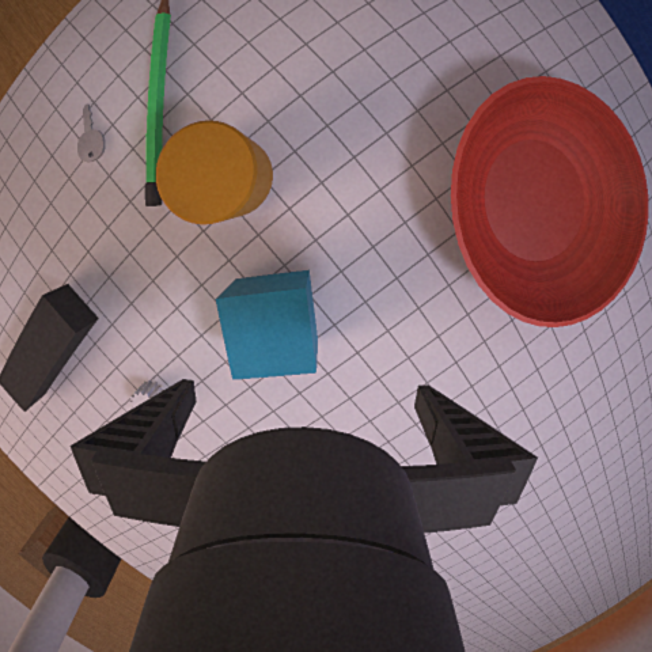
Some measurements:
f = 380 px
The gap from the gripper tips to the cylinder at [212, 173] is around 0.098m.
To center on the bowl at [549, 201], the arm must translate right.
In the wrist camera view, aligning the jaws with the key at [90, 139] takes a move of 0.133m to the left and 0.114m up.
